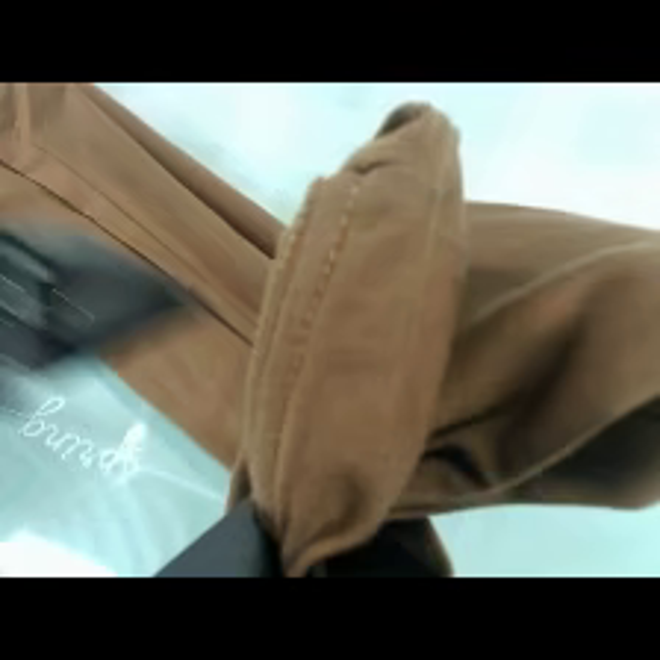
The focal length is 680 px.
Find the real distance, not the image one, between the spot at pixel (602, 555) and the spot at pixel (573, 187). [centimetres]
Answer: 20.4 centimetres
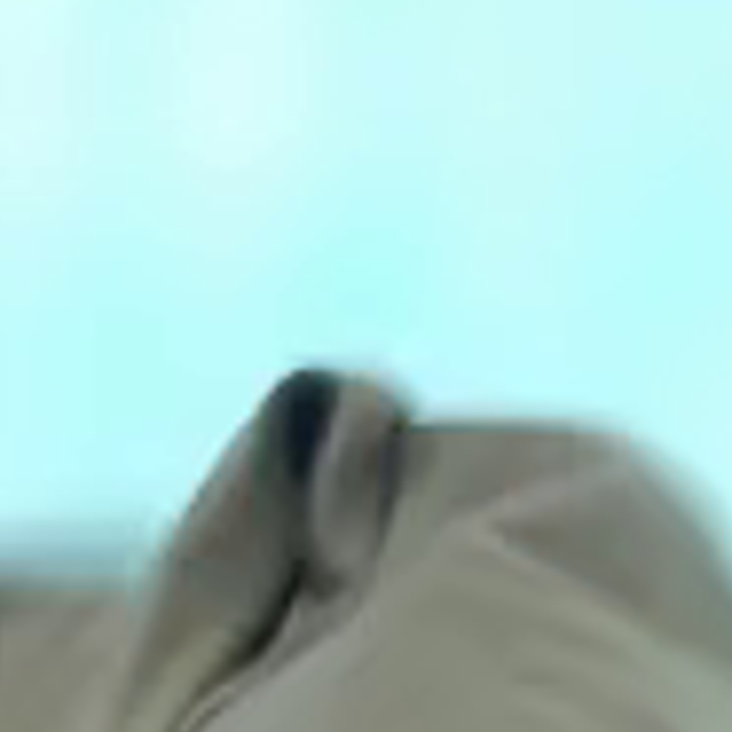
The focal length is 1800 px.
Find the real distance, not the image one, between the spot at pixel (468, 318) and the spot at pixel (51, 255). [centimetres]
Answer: 13.0 centimetres
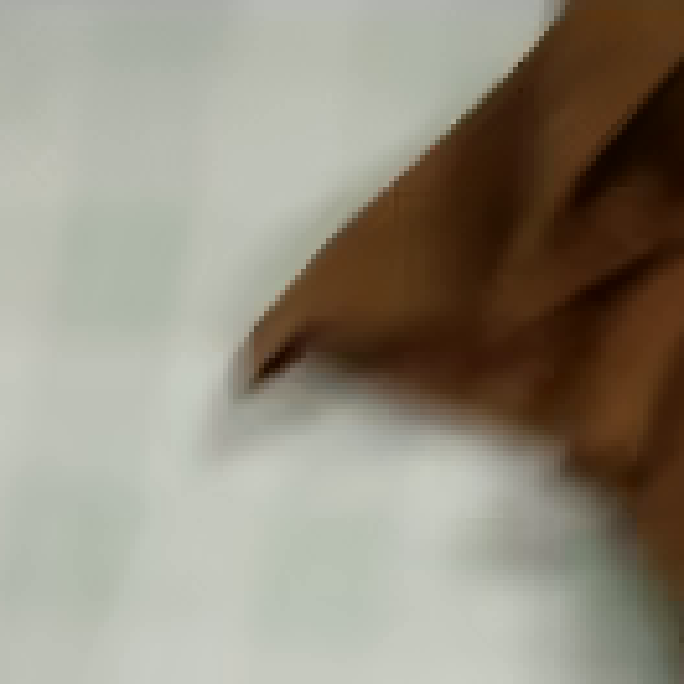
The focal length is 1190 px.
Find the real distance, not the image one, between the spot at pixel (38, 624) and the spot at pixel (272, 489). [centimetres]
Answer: 8.2 centimetres
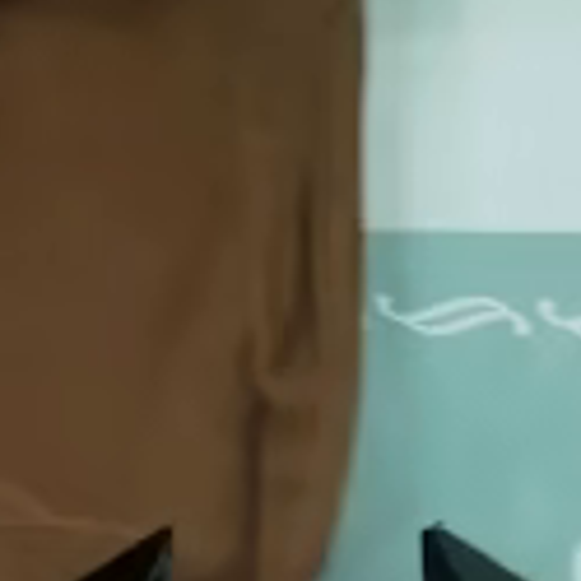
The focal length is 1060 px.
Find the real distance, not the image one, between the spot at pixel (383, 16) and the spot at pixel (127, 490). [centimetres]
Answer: 14.5 centimetres
